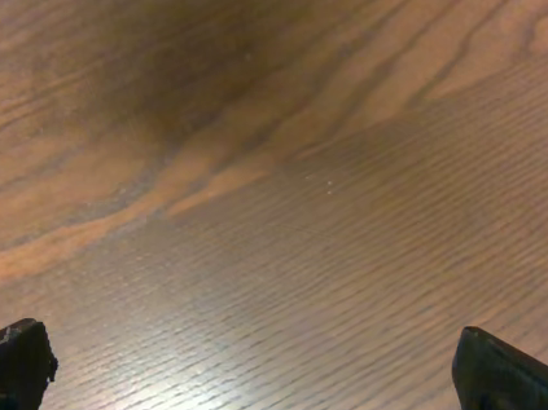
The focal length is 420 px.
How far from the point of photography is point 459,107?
0.237 meters

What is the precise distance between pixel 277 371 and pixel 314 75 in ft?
0.521

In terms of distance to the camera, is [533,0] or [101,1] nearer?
[101,1]

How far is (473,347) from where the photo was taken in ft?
0.297

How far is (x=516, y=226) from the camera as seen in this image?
0.786 ft

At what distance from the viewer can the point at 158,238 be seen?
0.708ft

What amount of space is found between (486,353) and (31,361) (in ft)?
0.307

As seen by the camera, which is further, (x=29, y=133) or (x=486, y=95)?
(x=486, y=95)

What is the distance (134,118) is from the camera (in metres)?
0.215

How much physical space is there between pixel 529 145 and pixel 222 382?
21.2cm

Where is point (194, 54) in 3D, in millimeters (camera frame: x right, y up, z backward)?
(-42, 79, -220)

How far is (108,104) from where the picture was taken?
0.214 m

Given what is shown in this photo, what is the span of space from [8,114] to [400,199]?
212 mm

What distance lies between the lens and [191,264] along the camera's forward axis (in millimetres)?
218

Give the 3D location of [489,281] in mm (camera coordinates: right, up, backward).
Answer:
(117, -42, -237)

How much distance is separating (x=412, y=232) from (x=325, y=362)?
0.276 feet

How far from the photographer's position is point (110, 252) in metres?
0.213

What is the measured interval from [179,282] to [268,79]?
117 millimetres

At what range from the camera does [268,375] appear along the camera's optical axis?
0.221 metres

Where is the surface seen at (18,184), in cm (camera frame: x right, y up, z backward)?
(-13.2, 1.1, -20.8)

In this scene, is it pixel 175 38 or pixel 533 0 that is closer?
pixel 175 38
